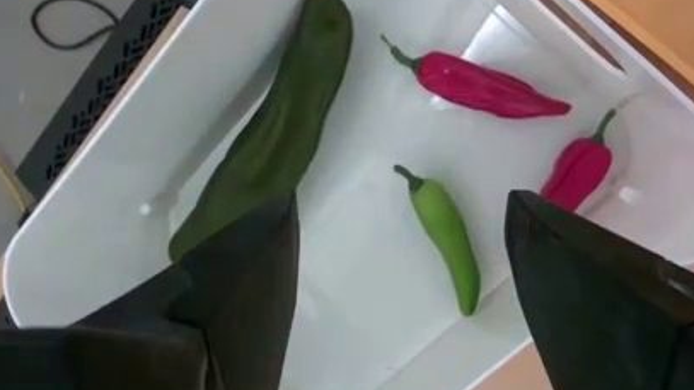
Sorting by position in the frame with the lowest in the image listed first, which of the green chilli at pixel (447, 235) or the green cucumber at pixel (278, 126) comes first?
The green chilli.
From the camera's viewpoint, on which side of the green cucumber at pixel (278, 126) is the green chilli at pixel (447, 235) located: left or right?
Right.
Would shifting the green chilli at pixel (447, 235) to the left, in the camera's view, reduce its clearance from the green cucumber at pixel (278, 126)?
Yes.
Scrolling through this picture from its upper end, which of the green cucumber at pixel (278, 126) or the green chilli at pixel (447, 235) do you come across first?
The green cucumber.
